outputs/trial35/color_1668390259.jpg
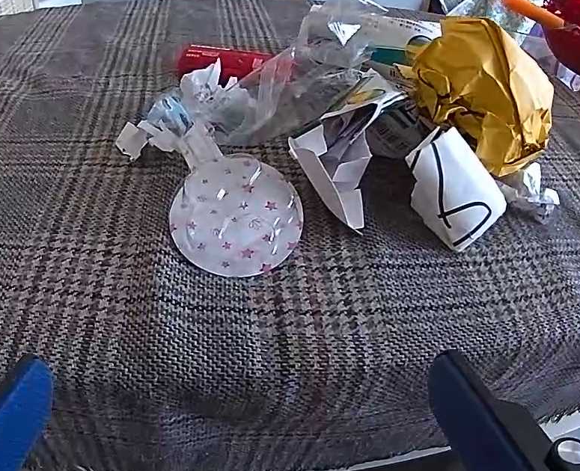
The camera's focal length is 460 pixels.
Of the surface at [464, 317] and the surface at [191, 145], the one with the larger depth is the surface at [191, 145].
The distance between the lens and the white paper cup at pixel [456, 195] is 9 in.
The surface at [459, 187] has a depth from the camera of 9 in.
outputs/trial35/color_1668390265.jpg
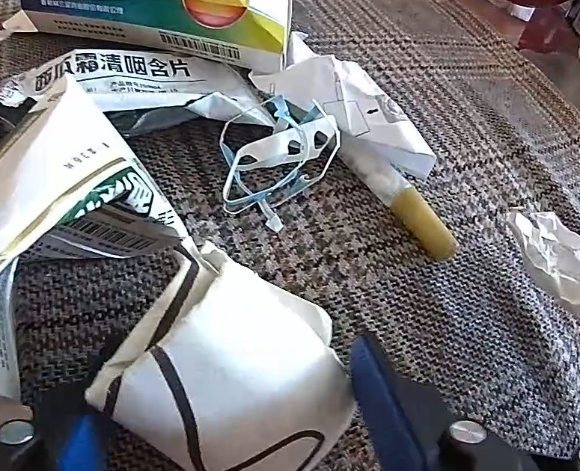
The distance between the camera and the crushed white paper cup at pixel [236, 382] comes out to 4 in.
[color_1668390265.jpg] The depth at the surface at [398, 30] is 11 in.
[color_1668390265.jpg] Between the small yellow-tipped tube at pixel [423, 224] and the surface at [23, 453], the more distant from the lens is the small yellow-tipped tube at pixel [423, 224].
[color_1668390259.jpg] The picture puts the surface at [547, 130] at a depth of 11 in.
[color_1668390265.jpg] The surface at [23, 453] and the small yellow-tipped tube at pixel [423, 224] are 6 in apart.
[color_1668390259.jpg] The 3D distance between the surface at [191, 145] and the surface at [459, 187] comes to 6 in.
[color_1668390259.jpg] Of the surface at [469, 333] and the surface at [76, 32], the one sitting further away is the surface at [76, 32].
